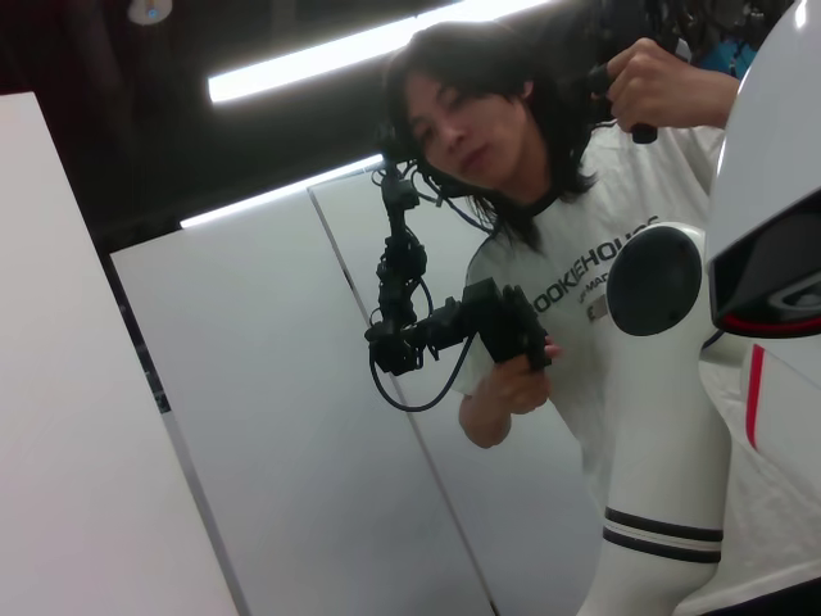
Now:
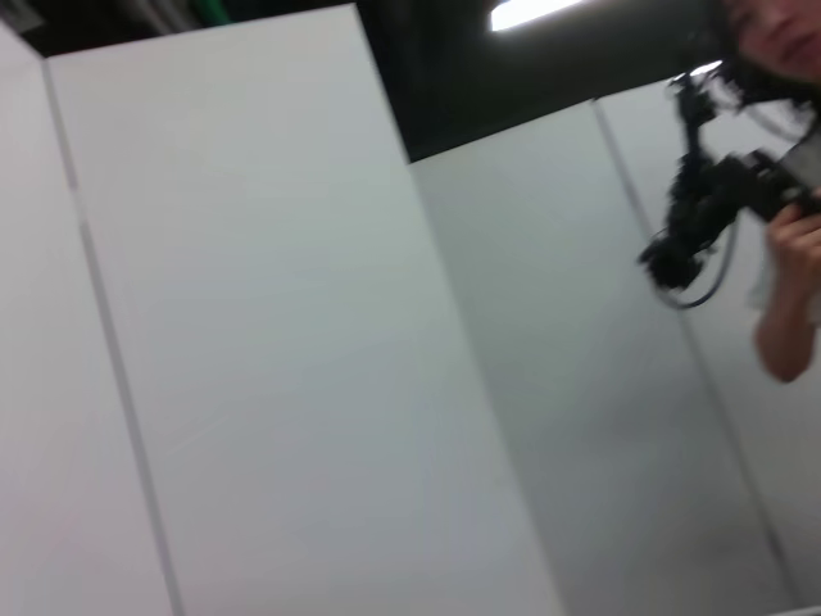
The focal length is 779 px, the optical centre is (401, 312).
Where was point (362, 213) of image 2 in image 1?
[48, 324]
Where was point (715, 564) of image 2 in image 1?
out of view
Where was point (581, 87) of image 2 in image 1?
[302, 160]
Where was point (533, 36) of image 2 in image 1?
[251, 109]
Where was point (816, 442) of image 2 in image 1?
[527, 506]
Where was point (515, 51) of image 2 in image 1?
[234, 123]
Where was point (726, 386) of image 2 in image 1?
[447, 461]
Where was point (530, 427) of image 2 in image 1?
[261, 526]
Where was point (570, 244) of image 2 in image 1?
[293, 330]
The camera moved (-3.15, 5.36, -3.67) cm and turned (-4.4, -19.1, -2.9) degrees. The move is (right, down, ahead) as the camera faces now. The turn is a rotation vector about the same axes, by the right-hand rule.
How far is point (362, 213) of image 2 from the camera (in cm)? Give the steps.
Match in image 1: (48, 324)
Lens distortion: small
With the camera's turn undone = (48, 324) rotated by (4.4, 19.1, 2.9) degrees = (330, 255)
Shift in y = 255 − 213 = 42 px
Pixels from centre = 255 − 312 = -57 px
Depth = (focal length × move down − pixels from centre × move ahead) ÷ shift = (779 × 5.36 − (-57) × (-3.67)) ÷ 42 = (4175.44 − 209.19) ÷ 42 = 3966.25 ÷ 42 = 94.4 cm
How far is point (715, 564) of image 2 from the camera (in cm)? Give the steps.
Match in image 1: out of view, so can't triangulate
Estimated depth ≈ 137.6 cm
